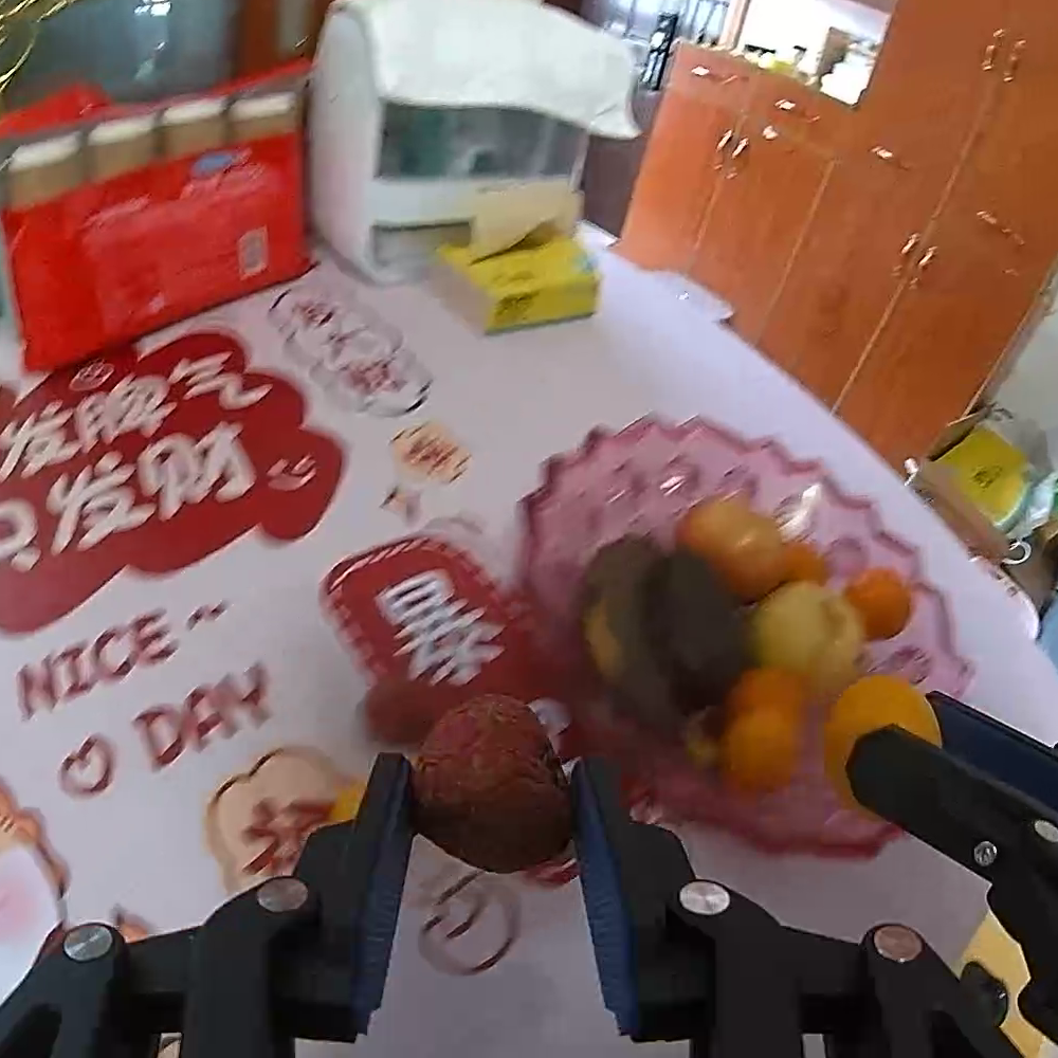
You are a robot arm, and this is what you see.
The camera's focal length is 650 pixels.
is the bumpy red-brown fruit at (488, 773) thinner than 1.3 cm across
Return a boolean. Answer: false
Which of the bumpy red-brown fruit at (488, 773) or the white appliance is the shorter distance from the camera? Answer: That would be the bumpy red-brown fruit.
